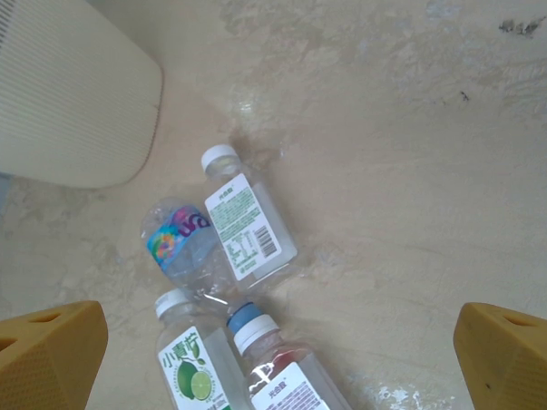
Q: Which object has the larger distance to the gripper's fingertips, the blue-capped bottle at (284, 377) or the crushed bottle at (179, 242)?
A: crushed bottle
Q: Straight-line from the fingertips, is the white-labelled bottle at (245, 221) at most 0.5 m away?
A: yes
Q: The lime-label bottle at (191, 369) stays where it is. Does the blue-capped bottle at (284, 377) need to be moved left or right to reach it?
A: left
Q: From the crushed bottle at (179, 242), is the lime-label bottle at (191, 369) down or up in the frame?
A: down
